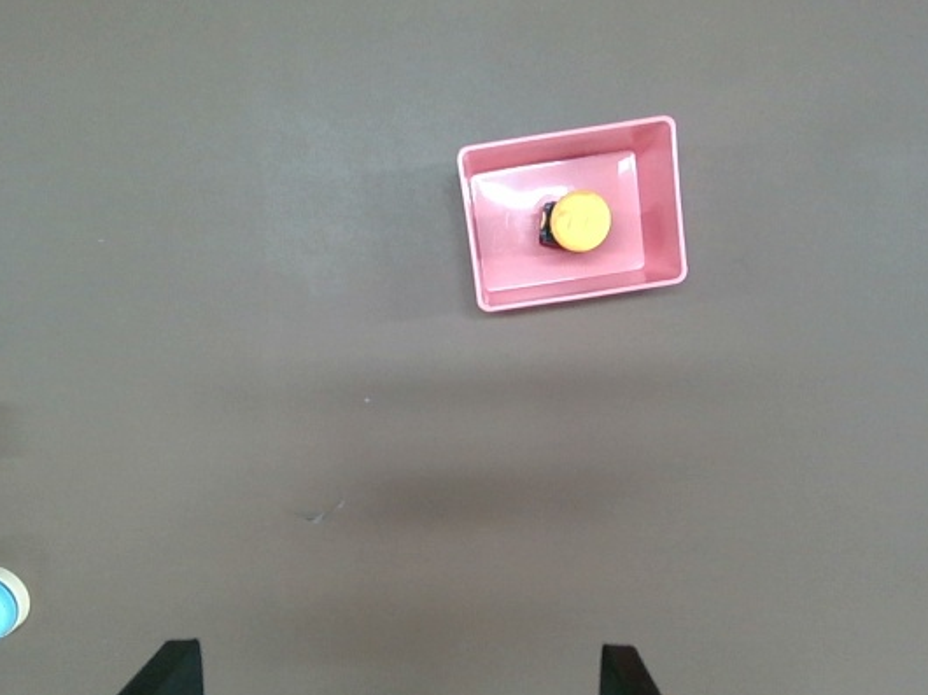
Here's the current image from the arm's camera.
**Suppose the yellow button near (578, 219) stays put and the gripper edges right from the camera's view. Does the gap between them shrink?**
Yes.

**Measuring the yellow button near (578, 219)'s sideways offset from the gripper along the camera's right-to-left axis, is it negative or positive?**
Negative.

